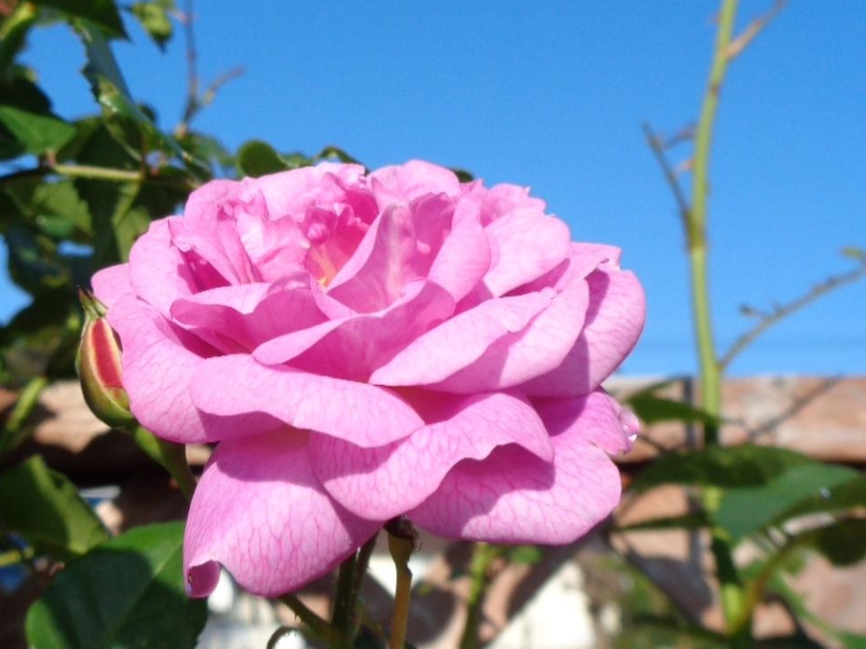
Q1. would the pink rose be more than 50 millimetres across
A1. yep

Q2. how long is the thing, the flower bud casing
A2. about 22 millimetres

